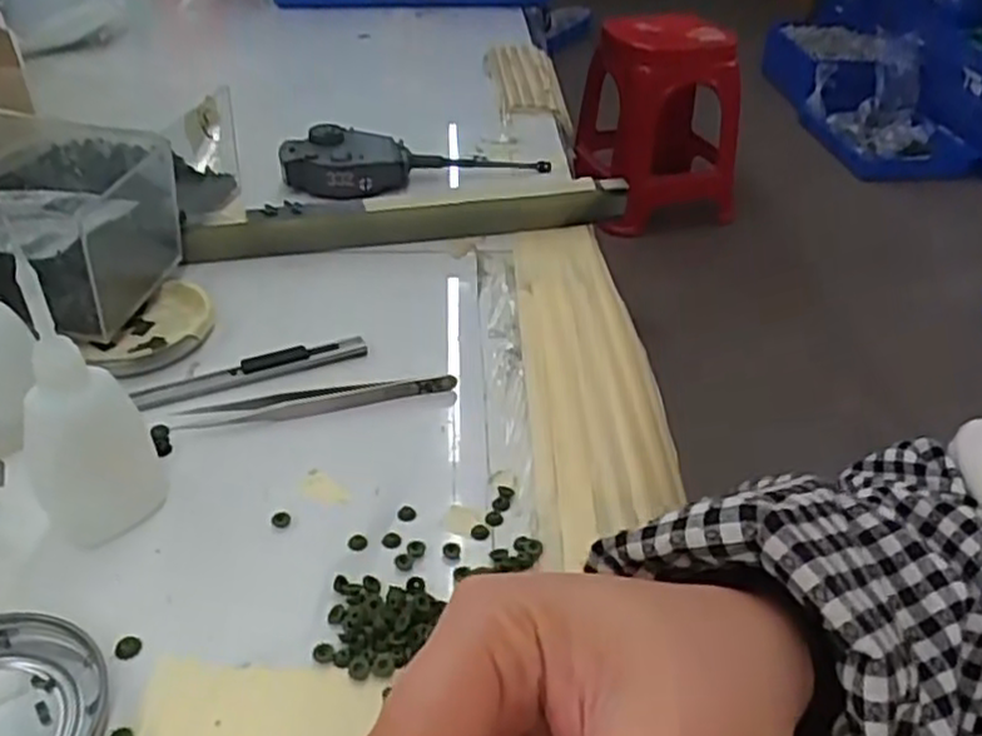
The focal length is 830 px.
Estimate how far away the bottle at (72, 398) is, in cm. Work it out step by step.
Edges: (10, 236), (129, 529)
Real size ~ 11.4 cm
Apparent size = sqrt((129 - 10)**2 + (529 - 236)**2) = 316 px
Distance = focal length * real size / apparent size = 830 * 11.4 / 316 = 29.9 cm
